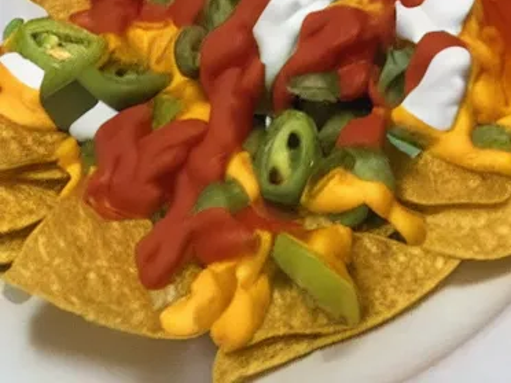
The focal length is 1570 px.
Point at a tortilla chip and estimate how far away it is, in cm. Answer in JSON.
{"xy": [508, 220], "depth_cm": 49.1}
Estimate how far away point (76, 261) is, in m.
0.498
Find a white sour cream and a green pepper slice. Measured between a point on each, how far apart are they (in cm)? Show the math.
White sour cream: at (294, 15), depth ~ 51.2 cm
Green pepper slice: at (287, 157), depth ~ 49.4 cm
Offset in the image plane ~ 4.5 cm
Depth offset = 51.2 - 49.4 = 1.8 cm
Total distance = sqrt(offset in the image plane**2 + depth offset**2) = sqrt(4.5**2 + 1.8**2) = 4.8 cm
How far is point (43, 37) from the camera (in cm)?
55.3
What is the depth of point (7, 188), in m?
0.541
